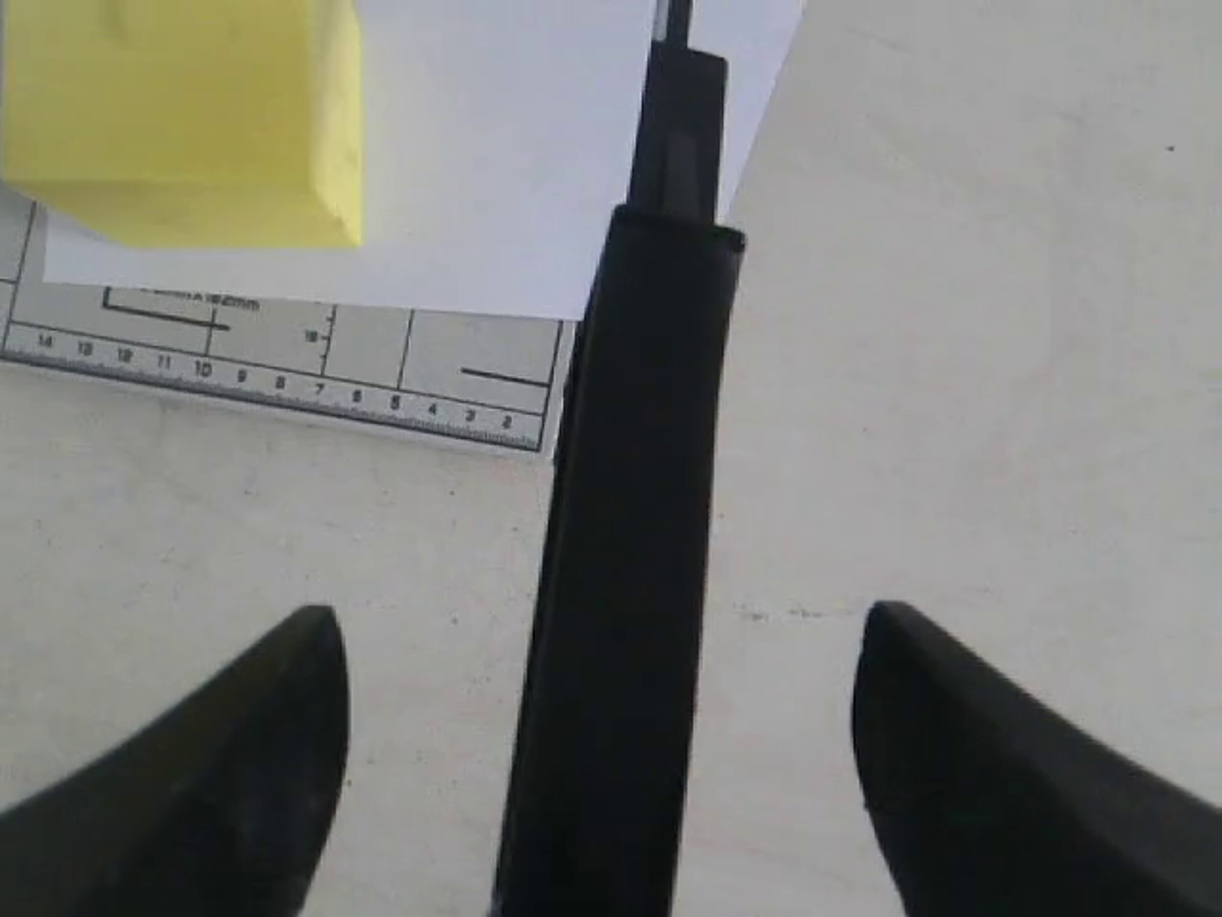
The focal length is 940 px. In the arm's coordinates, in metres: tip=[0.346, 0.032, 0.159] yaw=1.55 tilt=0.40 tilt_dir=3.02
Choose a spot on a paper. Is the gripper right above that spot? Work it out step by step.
Paper: pixel (503, 106)
Spot straight below the gripper: (571, 545)
Gap right in the picture ~ -0.023 m
Gap up in the picture ~ 0.121 m
Picture right, in the arm's axes = (cos(yaw), sin(yaw)) = (cos(1.55), sin(1.55)) = (0.021, 1.000)
Picture up, in the arm's axes = (-sin(yaw), cos(yaw)) = (-1.000, 0.021)
Move = gap right * picture right + gap up * picture up = -0.023 * (0.021, 1.000) + 0.121 * (-1.000, 0.021) = (-0.121, -0.020) m
Target = tip + move = (0.346, 0.032) + (-0.121, -0.020) = (0.225, 0.012) m
Length of the move = sqrt((-0.121)**2 + (-0.020)**2) = 0.123 m
Lined up (within 0.02 m)? 0.123 >= 0.02, so no
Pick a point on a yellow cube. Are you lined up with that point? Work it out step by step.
Yellow cube: pixel (172, 123)
Spot straight below the gripper: (571, 545)
Gap right in the picture ~ -0.084 m
Gap up in the picture ~ 0.091 m
Picture right, in the arm's axes = (cos(yaw), sin(yaw)) = (cos(1.55), sin(1.55)) = (0.021, 1.000)
Picture up, in the arm's axes = (-sin(yaw), cos(yaw)) = (-1.000, 0.021)
Move = gap right * picture right + gap up * picture up = -0.084 * (0.021, 1.000) + 0.091 * (-1.000, 0.021) = (-0.093, -0.082) m
Target = tip + move = (0.346, 0.032) + (-0.093, -0.082) = (0.253, -0.050) m
Length of the move = sqrt((-0.093)**2 + (-0.082)**2) = 0.124 m
Lined up (within 0.02 m)? 0.124 >= 0.02, so no
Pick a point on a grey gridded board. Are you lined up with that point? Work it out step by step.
Grey gridded board: pixel (434, 377)
Spot straight below the gripper: (571, 545)
Gap right in the picture ~ -0.039 m
Gap up in the picture ~ 0.047 m
Picture right, in the arm's axes = (cos(yaw), sin(yaw)) = (cos(1.55), sin(1.55)) = (0.021, 1.000)
Picture up, in the arm's axes = (-sin(yaw), cos(yaw)) = (-1.000, 0.021)
Move = gap right * picture right + gap up * picture up = -0.039 * (0.021, 1.000) + 0.047 * (-1.000, 0.021) = (-0.048, -0.038) m
Target = tip + move = (0.346, 0.032) + (-0.048, -0.038) = (0.298, -0.006) m
Length of the move = sqrt((-0.048)**2 + (-0.038)**2) = 0.061 m
Lined up (within 0.02 m)? 0.061 >= 0.02, so no
